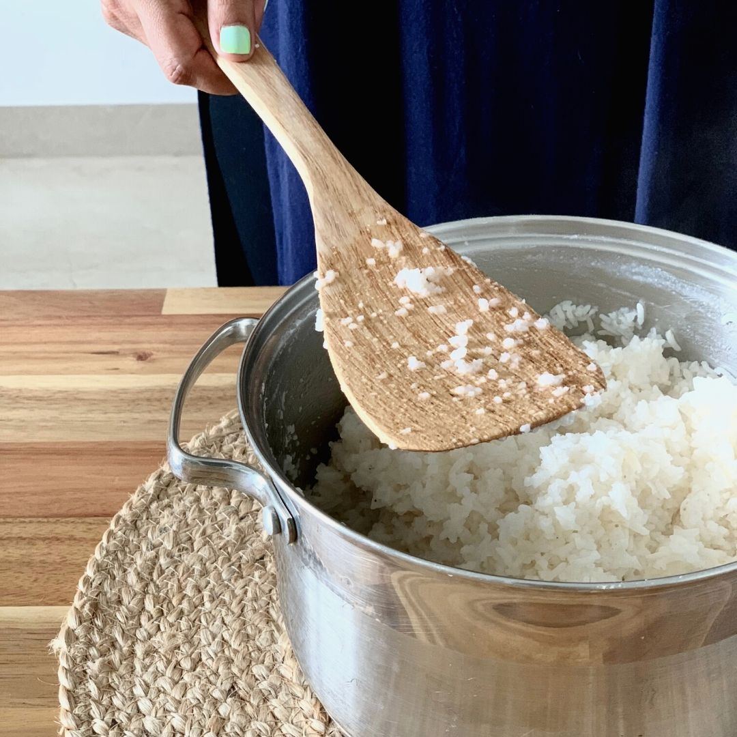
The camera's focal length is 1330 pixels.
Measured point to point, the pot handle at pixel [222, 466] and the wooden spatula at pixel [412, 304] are 129 millimetres apart.
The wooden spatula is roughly 75 millimetres across.
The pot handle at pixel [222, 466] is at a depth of 527 millimetres.
